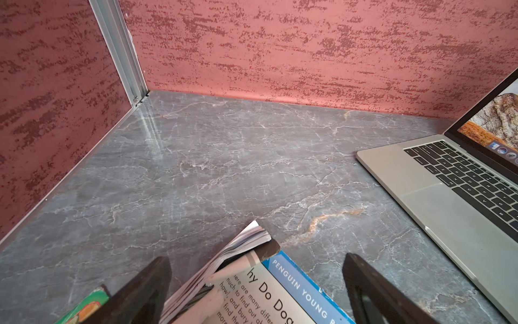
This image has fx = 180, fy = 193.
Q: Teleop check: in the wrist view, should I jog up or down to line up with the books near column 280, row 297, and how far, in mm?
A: In the gripper frame, the vertical correction needed to align with the books near column 280, row 297 is 78 mm down.
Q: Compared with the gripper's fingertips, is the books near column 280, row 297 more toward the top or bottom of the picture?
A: The books near column 280, row 297 is closer to the bottom edge than the gripper's fingertips.
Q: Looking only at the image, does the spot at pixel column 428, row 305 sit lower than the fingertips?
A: Yes.
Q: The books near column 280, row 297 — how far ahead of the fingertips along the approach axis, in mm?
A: The books near column 280, row 297 lie ahead of the gripper tips, along the gripper axis, by 26 mm.
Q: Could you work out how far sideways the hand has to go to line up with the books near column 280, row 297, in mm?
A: Relative to the jaws, the side-to-side position of the books near column 280, row 297 is 20 mm to the right.
